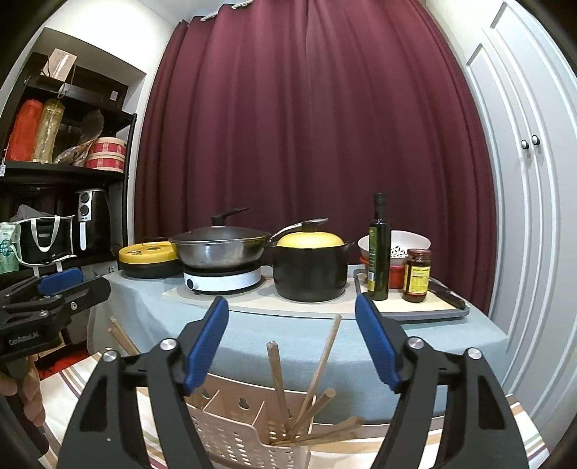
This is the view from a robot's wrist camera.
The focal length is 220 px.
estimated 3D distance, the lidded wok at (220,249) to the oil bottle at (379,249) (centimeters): 40.4
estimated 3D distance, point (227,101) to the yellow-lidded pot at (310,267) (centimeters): 97.7
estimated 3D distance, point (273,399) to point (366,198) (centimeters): 80.6
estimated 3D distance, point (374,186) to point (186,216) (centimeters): 92.4
